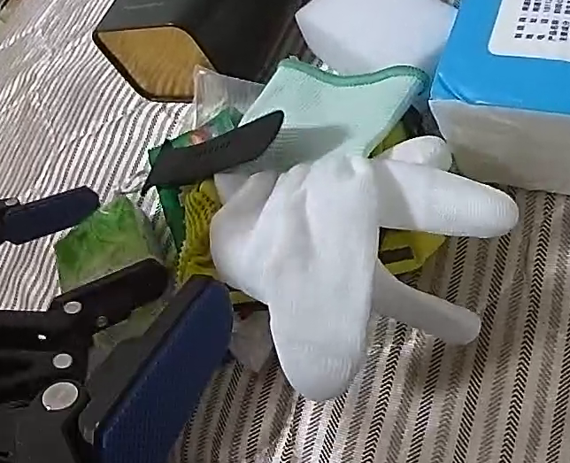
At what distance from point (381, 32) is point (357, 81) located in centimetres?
3.1

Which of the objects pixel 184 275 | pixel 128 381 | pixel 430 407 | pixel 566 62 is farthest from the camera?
pixel 184 275

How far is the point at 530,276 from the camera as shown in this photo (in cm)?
19.0

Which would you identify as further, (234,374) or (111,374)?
(234,374)

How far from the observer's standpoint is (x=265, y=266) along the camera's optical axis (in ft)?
0.536

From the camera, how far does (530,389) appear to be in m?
0.175

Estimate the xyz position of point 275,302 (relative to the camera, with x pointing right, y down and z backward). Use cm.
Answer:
(-0.3, 2.0, -15.8)

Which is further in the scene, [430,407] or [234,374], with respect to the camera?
[234,374]

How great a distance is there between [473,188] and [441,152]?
0.028m

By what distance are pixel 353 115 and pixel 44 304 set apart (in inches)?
8.50

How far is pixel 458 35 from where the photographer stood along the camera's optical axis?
17.4 centimetres

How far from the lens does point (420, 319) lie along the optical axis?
0.158 metres

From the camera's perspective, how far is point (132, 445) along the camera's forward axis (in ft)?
0.278

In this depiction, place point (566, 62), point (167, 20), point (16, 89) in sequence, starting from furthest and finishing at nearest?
point (16, 89), point (167, 20), point (566, 62)

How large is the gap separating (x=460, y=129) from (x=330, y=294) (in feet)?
0.247

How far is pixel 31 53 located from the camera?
1.468 ft

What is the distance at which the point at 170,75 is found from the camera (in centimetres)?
29.2

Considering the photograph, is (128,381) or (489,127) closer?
(128,381)

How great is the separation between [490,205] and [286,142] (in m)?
0.092

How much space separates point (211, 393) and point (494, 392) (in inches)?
4.62

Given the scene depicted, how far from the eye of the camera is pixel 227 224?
183 mm

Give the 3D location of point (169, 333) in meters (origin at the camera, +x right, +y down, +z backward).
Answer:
(-0.022, 0.019, -0.100)

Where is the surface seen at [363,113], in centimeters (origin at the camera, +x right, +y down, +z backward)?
(3.0, -4.5, -20.3)
